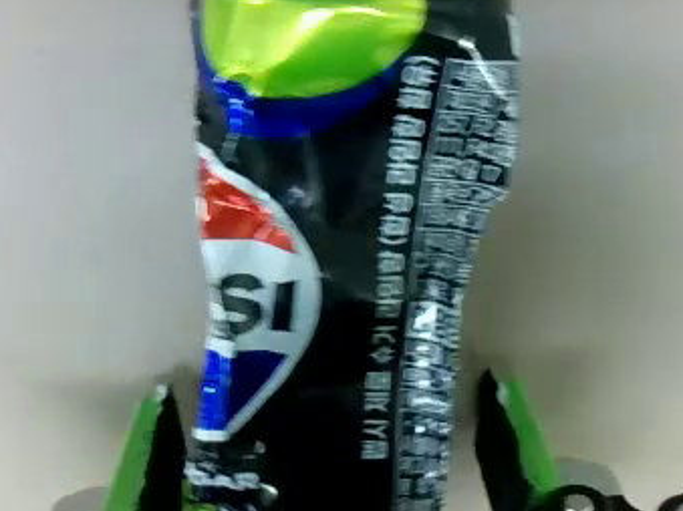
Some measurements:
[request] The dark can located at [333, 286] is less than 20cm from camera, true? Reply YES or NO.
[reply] YES
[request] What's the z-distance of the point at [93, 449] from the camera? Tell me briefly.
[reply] Close to 16.1cm.
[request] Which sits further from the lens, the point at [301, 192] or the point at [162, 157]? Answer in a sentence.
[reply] It would be the point at [162, 157].
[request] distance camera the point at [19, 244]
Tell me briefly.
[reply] 14.7cm from the camera.
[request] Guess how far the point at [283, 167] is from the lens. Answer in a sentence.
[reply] I'd estimate 9.8cm.
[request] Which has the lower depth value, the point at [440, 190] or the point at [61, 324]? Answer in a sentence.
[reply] I'd say the point at [440, 190].
